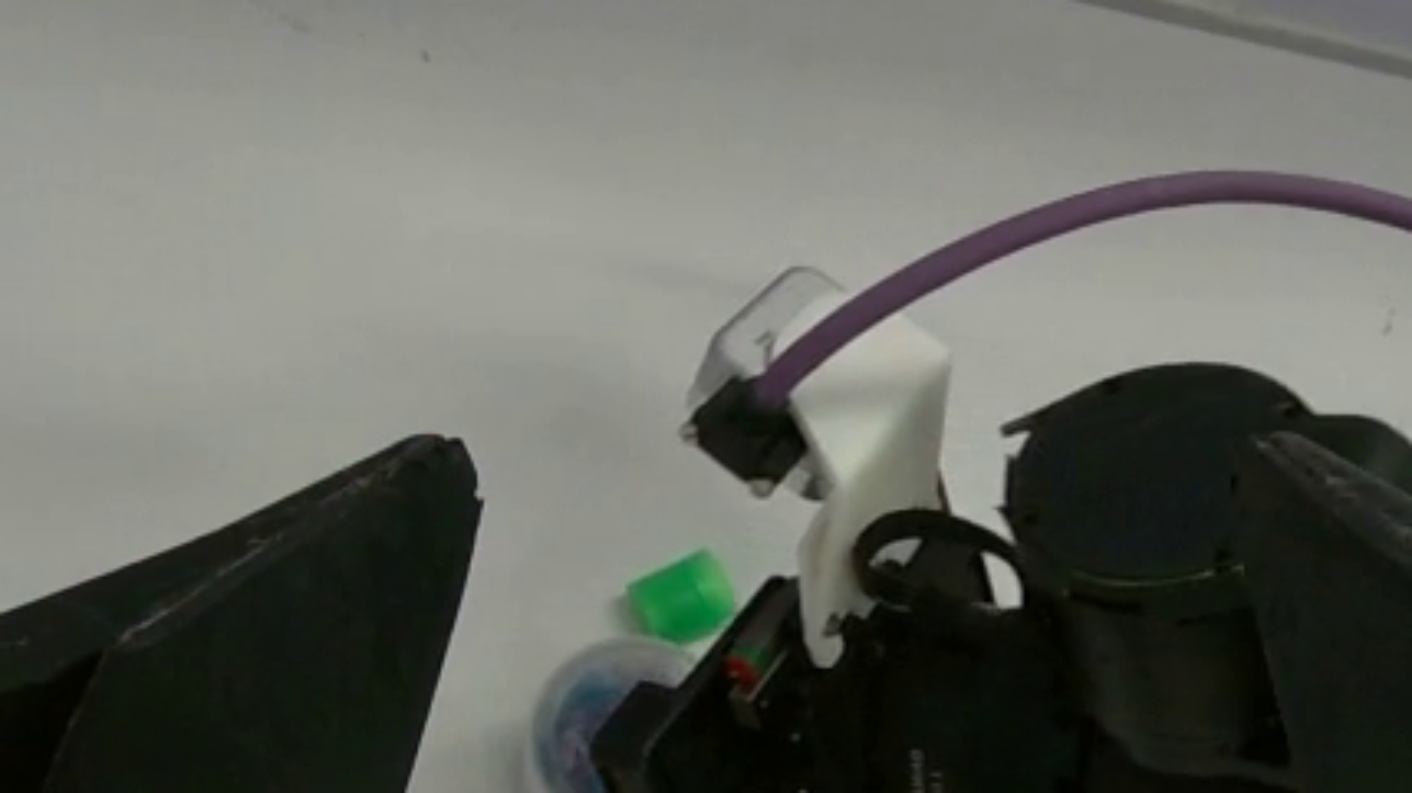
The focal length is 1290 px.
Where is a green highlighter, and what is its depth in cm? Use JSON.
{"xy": [682, 603], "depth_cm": 43.3}
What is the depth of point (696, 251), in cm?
53.4
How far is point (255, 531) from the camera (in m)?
0.111
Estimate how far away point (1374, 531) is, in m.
0.110
